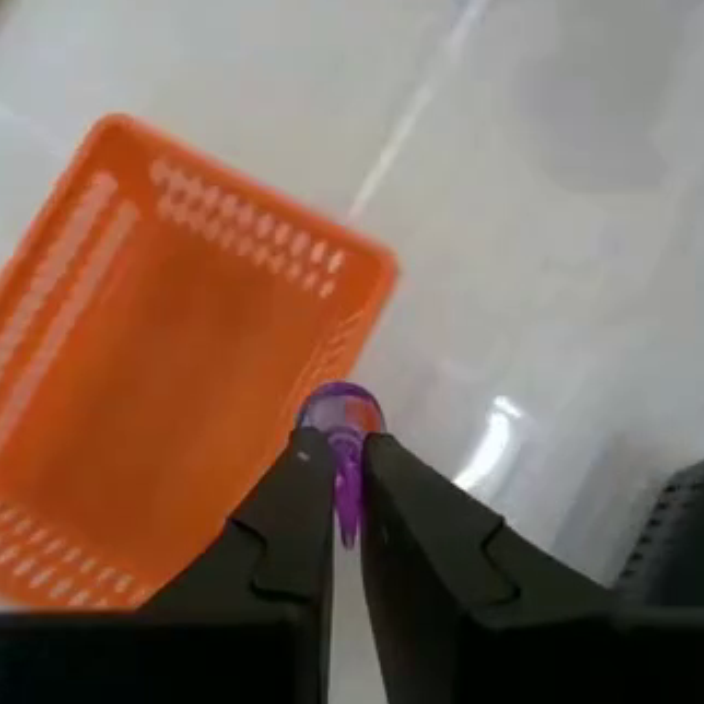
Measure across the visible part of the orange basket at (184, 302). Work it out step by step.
Real size ≈ 15.1 cm
Opposite edges: (9, 597), (257, 184)
Apparent size = √((257 − 9)² + (597 − 184)²) = 482 px
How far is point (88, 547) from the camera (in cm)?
26.8
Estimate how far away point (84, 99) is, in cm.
30.1
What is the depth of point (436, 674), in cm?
6.6
